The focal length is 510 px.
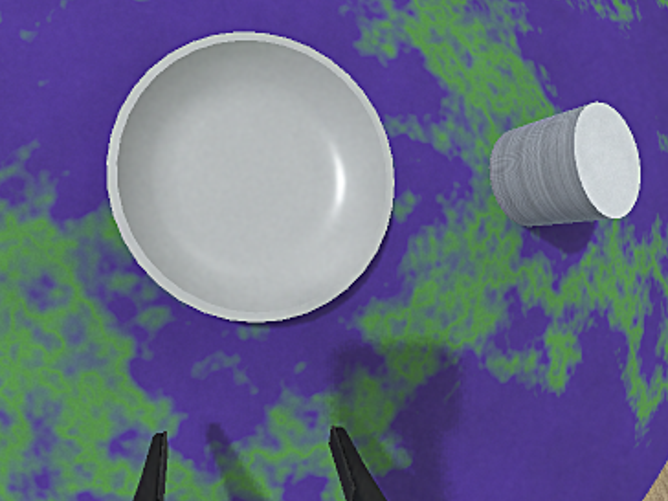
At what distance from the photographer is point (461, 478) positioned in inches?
7.97

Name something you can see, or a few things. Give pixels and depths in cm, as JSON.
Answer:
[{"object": "cylinder", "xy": [567, 167], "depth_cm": 16.8}, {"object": "bowl", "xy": [250, 177], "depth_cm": 16.6}]

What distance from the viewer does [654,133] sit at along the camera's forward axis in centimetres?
26.2

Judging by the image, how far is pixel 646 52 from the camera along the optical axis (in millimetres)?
266

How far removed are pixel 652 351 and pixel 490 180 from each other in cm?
15.4

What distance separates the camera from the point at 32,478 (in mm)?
139

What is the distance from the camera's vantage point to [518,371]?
0.213 m

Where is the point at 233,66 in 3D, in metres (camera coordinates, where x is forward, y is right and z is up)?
(0.159, -0.031, 0.061)

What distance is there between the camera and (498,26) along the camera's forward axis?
0.708ft

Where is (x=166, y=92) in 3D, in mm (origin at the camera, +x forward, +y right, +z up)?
(149, -51, 50)

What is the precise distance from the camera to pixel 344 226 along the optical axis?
17.4 cm

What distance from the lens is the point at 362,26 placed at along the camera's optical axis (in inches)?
7.42
